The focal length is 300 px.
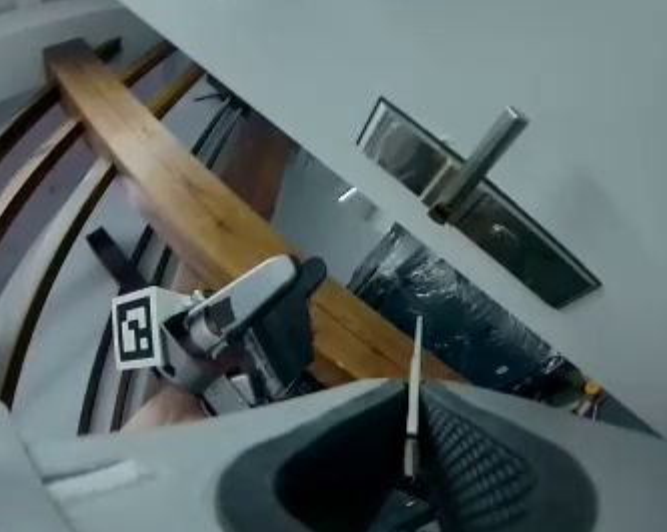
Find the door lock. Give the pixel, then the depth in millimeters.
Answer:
[543, 253], 277 millimeters

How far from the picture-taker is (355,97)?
0.309 metres

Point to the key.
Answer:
[413,393]

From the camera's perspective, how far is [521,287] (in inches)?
12.72

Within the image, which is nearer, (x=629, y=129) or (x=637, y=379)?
(x=629, y=129)

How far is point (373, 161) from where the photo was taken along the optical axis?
1.125 ft

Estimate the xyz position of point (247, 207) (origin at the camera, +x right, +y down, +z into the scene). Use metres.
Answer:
(-0.195, -0.129, 0.683)

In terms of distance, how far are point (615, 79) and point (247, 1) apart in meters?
0.427

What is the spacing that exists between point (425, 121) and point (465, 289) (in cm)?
78.2

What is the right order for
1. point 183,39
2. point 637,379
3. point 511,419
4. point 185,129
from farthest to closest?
point 185,129 → point 183,39 → point 637,379 → point 511,419

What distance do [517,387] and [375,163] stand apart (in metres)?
0.987

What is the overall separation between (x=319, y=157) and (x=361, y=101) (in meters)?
0.105

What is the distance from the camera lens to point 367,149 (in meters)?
0.338

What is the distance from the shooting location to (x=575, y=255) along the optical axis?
0.261m

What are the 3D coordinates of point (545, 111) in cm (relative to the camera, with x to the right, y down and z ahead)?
(18.2, -13.8, 20.1)

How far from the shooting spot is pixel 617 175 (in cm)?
18.9

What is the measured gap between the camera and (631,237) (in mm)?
210

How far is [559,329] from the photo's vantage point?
0.324 metres

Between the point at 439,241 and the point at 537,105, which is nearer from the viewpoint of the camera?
the point at 537,105
